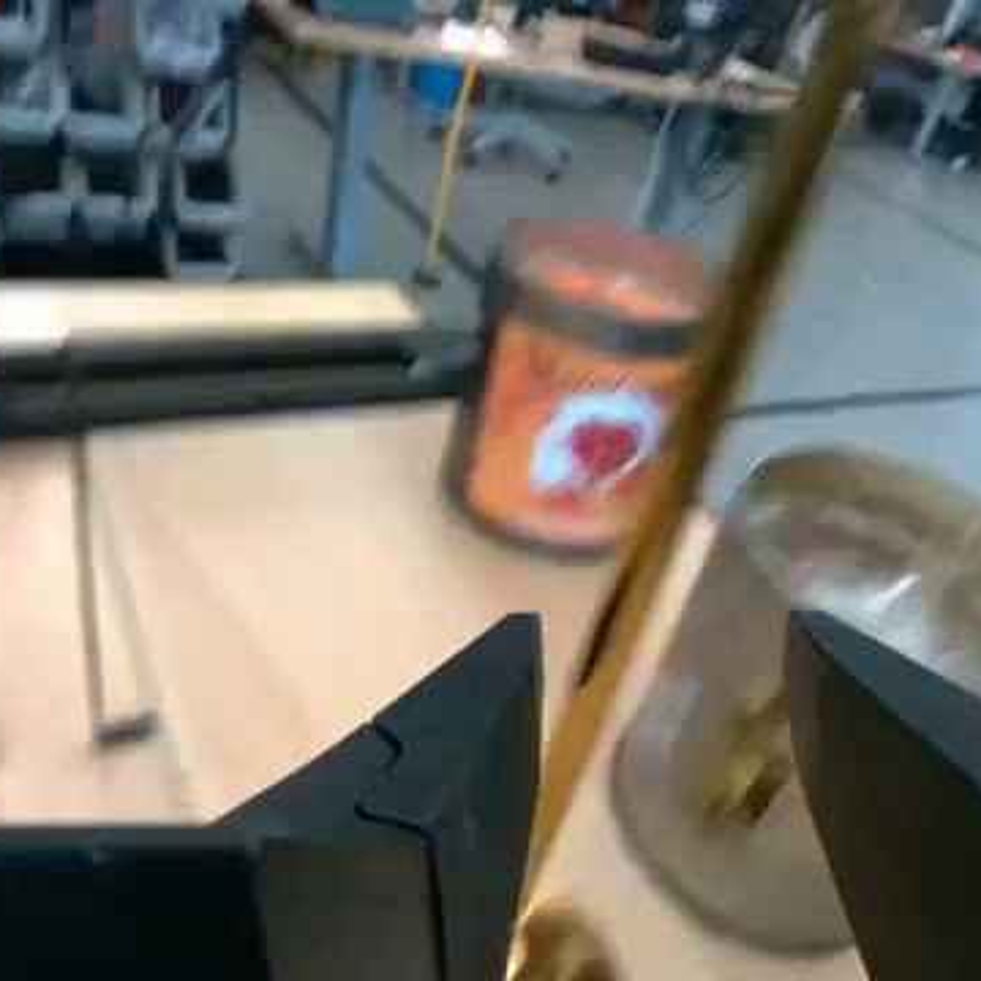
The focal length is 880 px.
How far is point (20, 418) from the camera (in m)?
0.479
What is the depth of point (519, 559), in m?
0.281
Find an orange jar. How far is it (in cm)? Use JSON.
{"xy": [592, 287], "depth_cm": 24.6}
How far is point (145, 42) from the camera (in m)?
1.810
